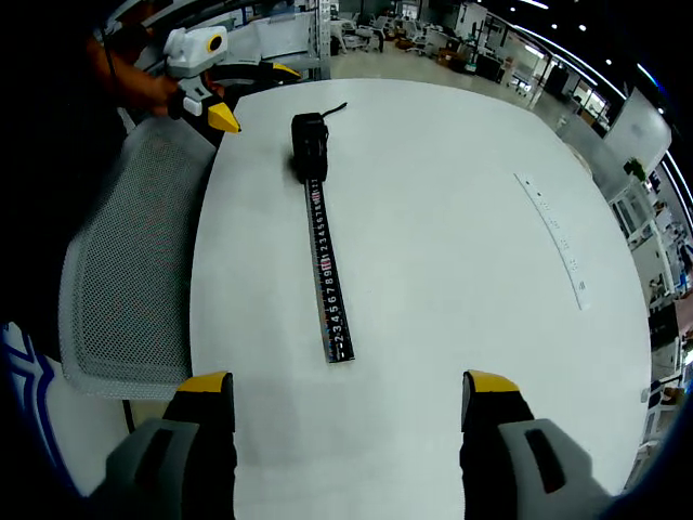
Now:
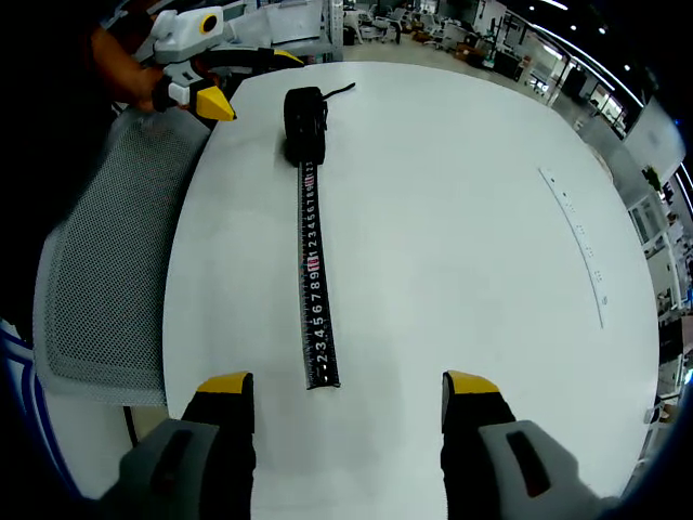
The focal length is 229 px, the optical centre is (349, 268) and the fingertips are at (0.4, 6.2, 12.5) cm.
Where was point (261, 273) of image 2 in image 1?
[281, 275]
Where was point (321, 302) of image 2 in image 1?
[335, 295]
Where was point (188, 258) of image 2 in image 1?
[210, 265]
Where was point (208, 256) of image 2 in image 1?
[228, 263]
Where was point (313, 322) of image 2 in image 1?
[330, 312]
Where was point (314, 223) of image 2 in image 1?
[324, 231]
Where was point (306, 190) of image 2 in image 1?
[314, 203]
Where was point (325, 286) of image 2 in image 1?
[338, 283]
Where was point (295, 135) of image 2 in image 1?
[303, 157]
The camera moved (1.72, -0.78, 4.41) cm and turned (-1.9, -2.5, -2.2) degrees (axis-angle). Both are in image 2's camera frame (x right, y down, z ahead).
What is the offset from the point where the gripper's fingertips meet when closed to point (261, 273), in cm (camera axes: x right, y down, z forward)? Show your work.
Same point in image 1: (281, 275)
Lens distortion: small
Without the rotation = (281, 275) rotated by (1.9, 2.5, 2.2) degrees = (292, 265)
Parallax in x = 292 - 261 = 31 px
Pixels from centre = 292 - 349 = -57 px
Depth = (focal length * move right - pixels from centre * move ahead) / parallax = (229 * 1.72 - (-57) * 4.41) / 31 = (393.88 - (-251.37)) / 31 = 645.25 / 31 = 20.8 cm
Right of the camera ~ -8.4 cm
Down from the camera ~ 0.5 cm
Offset = (right, down, depth) - fingertips = (-8.4, 0.5, 20.8) - (0.4, 6.2, 12.5) = (-8.8, -5.7, 8.3) cm
Is that point where the fingertips would close? no
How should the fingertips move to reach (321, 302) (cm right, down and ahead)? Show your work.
Same point in image 1: (335, 295)
Lens distortion: small
Without the rotation = (335, 295) rotated by (1.9, 2.5, 2.2) degrees = (344, 287)
Parallax in x = 344 - 321 = 23 px
Pixels from centre = 344 - 349 = -5 px
Depth = (focal length * move right - pixels from centre * move ahead) / parallax = (229 * 1.72 - (-5) * 4.41) / 23 = (393.88 - (-22.05)) / 23 = 415.93 / 23 = 18.1 cm
Right of the camera = (x - centre x) * depth / focal length = (321 - 349) * 18.1 / 229 = -2.2 cm
Down from the camera = (y - centre y) * depth / focal length = (302 - 268) * 18.1 / 229 = 2.7 cm
Offset = (right, down, depth) - fingertips = (-2.2, 2.7, 18.1) - (0.4, 6.2, 12.5) = (-2.6, -3.5, 5.6) cm
Is that point where the fingertips would close? no
